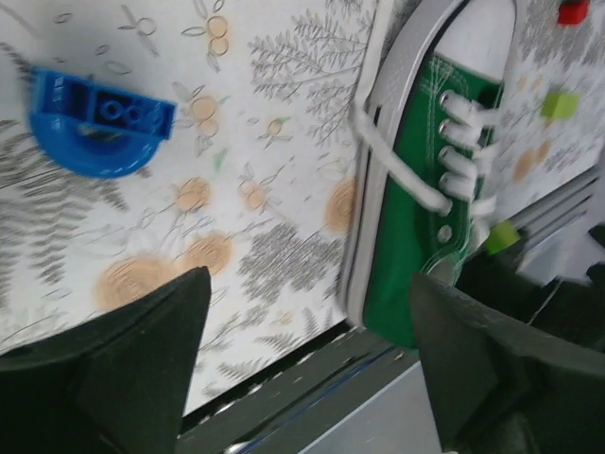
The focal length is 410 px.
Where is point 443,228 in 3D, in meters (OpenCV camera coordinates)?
(0.095, 0.001, 0.271)

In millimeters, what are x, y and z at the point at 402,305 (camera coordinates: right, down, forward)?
(75, 58, 301)

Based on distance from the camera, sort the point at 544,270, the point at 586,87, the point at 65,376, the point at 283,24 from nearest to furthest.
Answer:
the point at 65,376, the point at 283,24, the point at 586,87, the point at 544,270

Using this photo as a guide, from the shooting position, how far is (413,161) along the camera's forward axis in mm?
258

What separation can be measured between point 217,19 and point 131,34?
0.039 metres

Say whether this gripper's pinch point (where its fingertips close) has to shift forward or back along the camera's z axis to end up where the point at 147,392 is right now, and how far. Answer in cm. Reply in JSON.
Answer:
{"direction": "back", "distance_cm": 5.3}

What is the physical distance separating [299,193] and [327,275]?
0.080 m

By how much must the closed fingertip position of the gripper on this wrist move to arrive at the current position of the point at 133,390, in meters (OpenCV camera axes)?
(-0.039, 0.015, -0.061)

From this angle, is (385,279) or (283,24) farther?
(385,279)

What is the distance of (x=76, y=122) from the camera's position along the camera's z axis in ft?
0.501

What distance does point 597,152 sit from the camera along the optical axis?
1.860 feet

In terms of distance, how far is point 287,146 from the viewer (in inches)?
9.29

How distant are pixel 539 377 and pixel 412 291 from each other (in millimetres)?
84

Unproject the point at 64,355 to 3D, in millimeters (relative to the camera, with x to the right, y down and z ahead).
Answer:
(-42, 22, 72)

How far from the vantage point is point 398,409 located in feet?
1.620

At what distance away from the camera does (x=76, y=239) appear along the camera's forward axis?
186 mm

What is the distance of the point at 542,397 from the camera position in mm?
62

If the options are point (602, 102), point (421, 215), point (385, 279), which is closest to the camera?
point (421, 215)

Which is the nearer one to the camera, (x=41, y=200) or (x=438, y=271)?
(x=41, y=200)

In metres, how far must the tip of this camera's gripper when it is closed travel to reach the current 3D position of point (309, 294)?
0.157

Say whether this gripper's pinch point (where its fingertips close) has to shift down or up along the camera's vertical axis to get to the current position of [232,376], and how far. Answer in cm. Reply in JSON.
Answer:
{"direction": "down", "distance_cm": 8.6}

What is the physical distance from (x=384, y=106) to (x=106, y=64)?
154 mm

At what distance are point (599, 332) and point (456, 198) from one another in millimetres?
219

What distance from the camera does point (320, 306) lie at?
1.041ft

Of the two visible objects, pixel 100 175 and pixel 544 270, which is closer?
pixel 100 175

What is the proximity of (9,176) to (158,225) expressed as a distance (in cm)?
6.5

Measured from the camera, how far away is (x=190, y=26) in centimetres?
17.9
